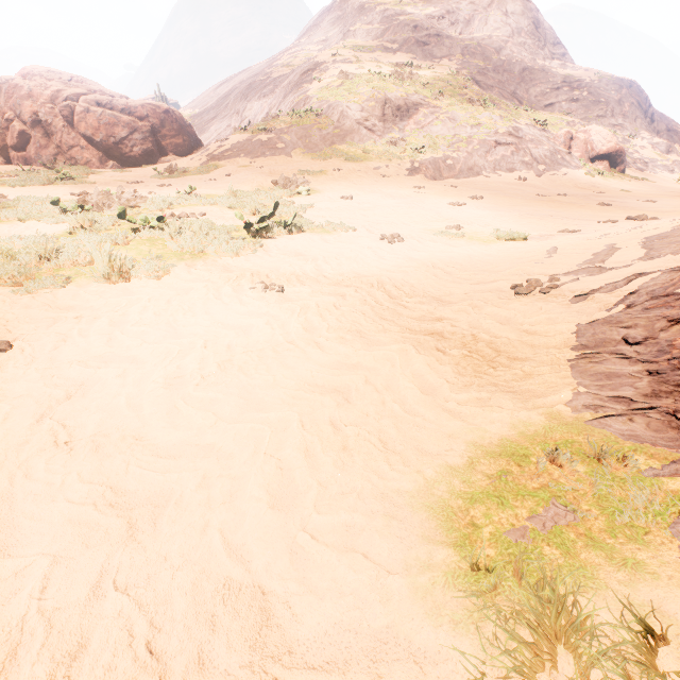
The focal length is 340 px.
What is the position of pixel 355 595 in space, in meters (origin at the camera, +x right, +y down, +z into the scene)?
(0.06, 1.01, 1.34)

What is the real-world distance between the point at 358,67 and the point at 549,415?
36929 millimetres

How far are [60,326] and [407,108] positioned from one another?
81.6 ft

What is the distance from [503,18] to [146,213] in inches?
2350

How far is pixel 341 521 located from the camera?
1672 millimetres

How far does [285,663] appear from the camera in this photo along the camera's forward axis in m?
1.17

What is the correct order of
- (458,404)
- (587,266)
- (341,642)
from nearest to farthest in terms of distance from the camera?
(341,642)
(458,404)
(587,266)

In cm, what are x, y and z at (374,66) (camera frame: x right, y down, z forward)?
(320, -2535, 3150)

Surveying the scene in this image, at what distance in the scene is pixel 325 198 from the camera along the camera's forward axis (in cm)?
1205

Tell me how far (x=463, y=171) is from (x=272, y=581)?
22.0m

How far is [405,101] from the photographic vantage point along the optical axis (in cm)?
2250

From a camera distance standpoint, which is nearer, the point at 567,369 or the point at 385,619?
the point at 385,619

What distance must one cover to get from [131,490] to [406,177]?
18146mm

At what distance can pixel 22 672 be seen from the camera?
3.94 feet

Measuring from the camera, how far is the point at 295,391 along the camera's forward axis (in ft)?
8.63

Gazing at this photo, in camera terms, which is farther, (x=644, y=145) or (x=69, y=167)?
(x=644, y=145)

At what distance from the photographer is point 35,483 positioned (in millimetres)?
1858

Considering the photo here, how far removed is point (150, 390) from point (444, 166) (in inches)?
802

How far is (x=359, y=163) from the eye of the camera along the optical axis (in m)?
16.9

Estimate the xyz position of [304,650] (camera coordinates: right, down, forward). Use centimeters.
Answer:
(-13, 111, 121)

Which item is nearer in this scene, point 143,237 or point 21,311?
point 21,311

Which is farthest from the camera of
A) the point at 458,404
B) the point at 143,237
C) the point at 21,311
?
the point at 143,237

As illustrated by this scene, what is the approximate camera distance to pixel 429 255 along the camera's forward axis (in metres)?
6.14
